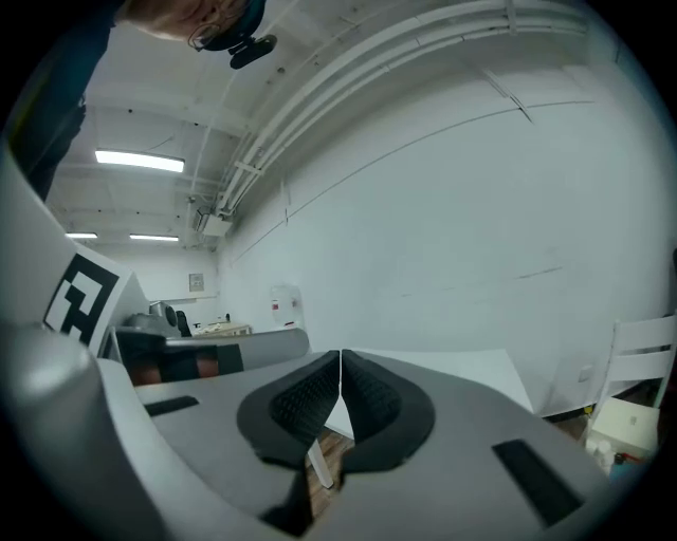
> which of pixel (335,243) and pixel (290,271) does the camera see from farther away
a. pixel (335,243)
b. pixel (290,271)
b
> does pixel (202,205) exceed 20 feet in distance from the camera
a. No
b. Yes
a
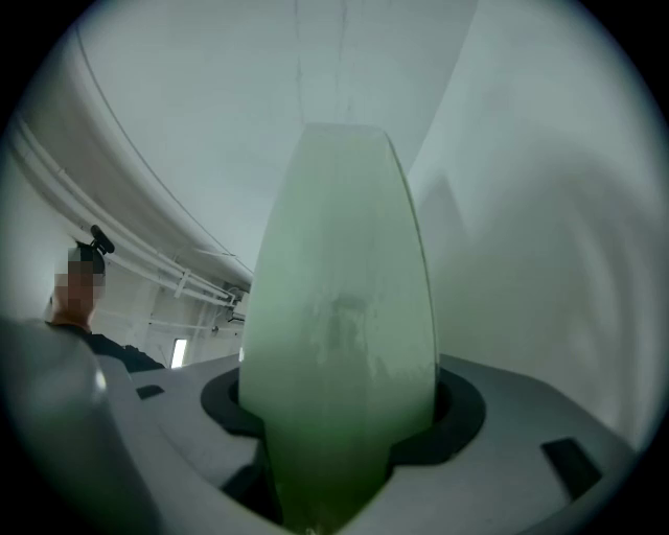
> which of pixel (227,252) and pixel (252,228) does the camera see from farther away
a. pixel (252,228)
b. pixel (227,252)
b
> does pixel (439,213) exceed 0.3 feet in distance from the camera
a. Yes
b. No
a
